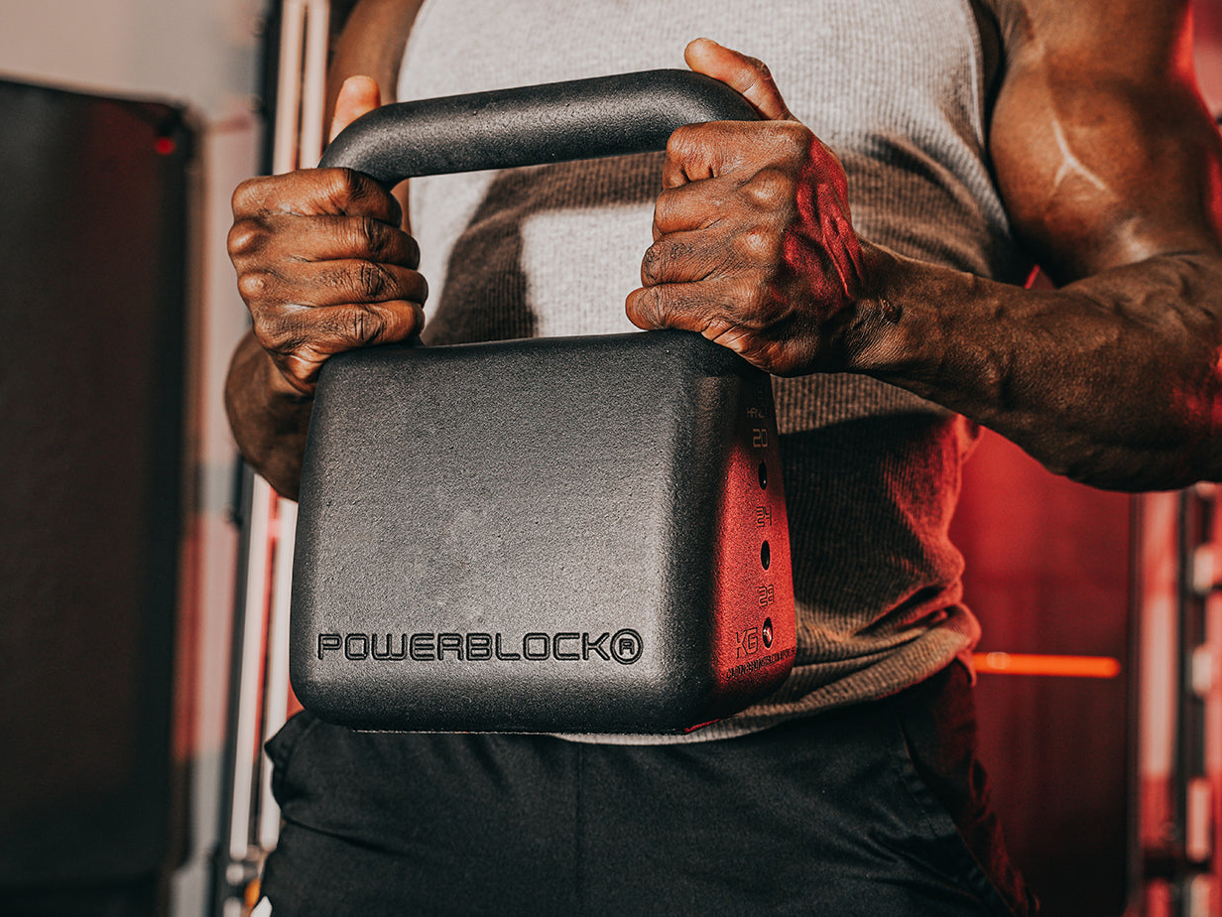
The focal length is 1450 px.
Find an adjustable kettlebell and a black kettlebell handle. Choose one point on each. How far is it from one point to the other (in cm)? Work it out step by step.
Adjustable kettlebell: pixel (541, 485), depth ≈ 61.0 cm
Black kettlebell handle: pixel (531, 125), depth ≈ 65.0 cm
Gap across the image ≈ 16.0 cm
Depth gap = 65.0 - 61.0 = 4.0 cm
Distance = √(gap across the image² + depth gap²) = √(16.0² + 4.0²) = 16.5 cm
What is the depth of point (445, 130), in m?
0.666
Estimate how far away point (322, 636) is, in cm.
63.2
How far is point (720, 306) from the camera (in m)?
0.592
